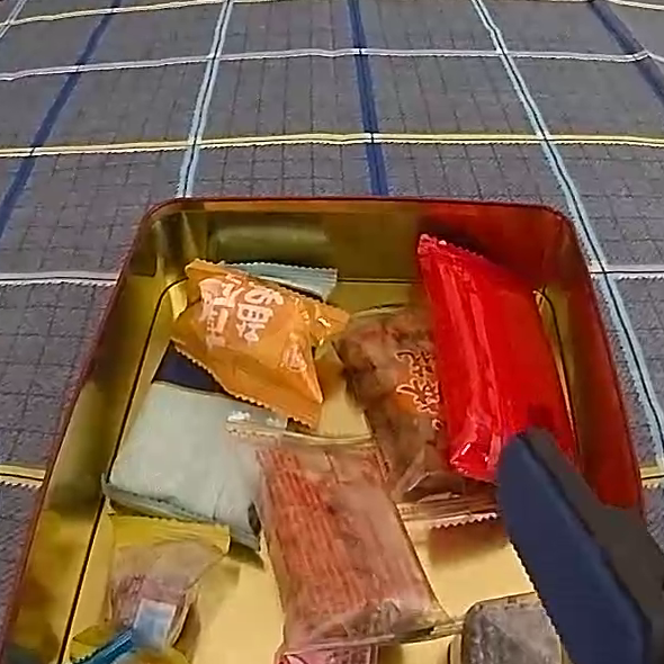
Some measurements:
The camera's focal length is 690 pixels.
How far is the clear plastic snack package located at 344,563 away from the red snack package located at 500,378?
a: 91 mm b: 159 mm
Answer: a
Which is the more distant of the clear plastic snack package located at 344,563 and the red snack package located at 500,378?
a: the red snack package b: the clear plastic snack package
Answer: a
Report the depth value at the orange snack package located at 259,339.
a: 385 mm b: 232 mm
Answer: b
